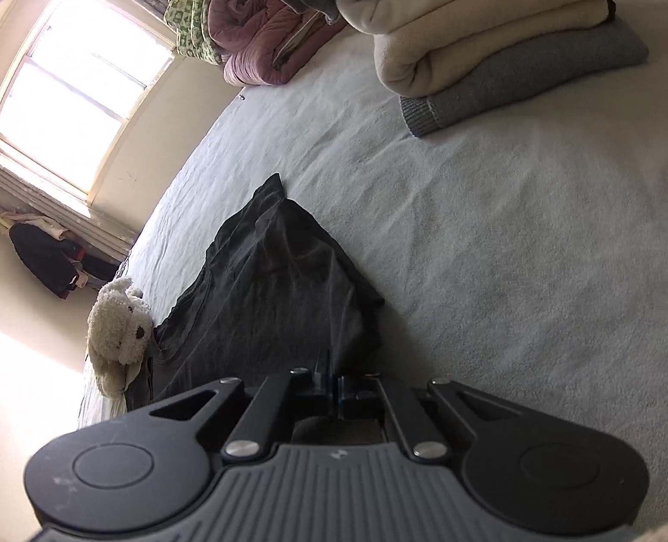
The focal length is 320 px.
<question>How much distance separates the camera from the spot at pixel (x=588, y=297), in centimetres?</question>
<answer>10 centimetres</answer>
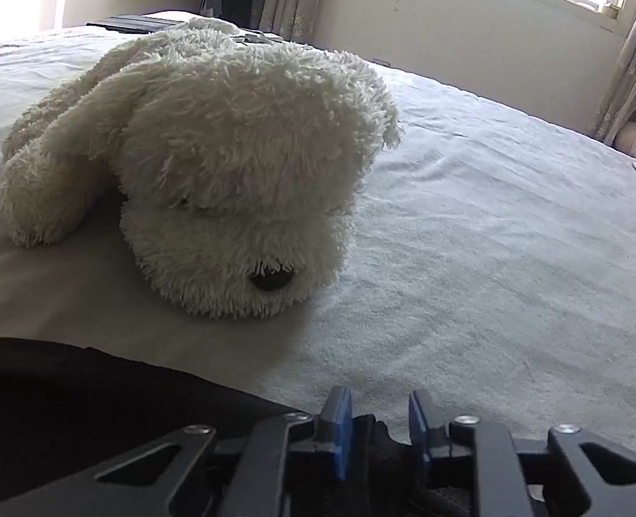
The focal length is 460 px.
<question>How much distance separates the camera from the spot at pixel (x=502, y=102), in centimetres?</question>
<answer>192 centimetres</answer>
